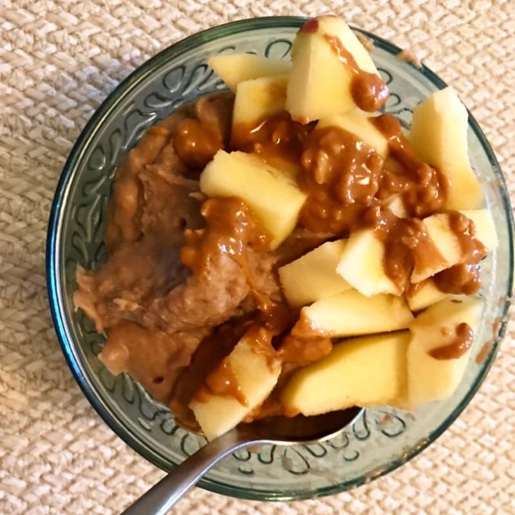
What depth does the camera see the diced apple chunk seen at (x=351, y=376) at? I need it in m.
0.279 meters
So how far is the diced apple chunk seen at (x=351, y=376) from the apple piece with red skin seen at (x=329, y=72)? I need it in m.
0.080 meters
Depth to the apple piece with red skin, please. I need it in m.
0.267 meters
